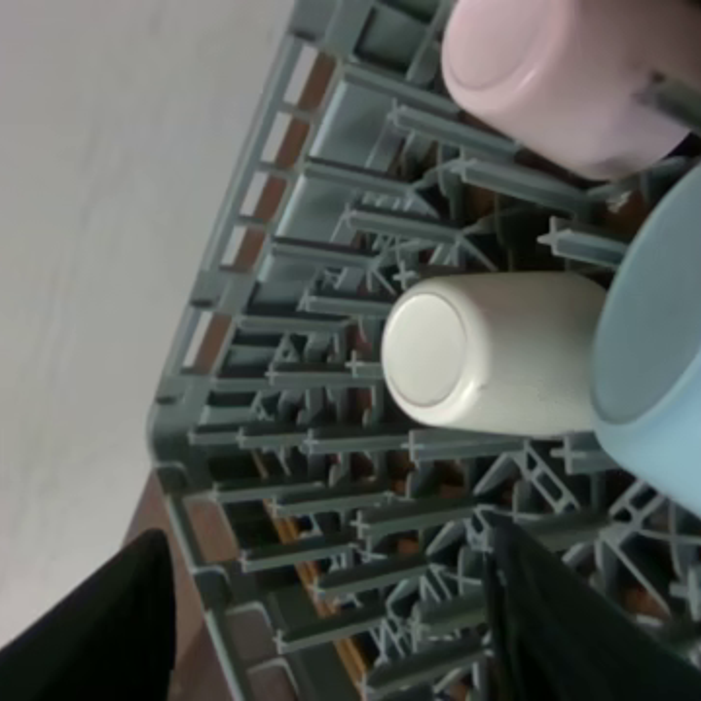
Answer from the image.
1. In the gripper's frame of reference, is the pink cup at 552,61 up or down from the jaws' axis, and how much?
You'd move 0.071 meters up.
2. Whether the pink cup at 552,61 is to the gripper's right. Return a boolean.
true
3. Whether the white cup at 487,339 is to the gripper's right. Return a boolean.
true
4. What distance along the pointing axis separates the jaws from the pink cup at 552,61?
Still 0.155 meters.
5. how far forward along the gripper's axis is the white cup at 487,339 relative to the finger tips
I'd say 0.135 meters.
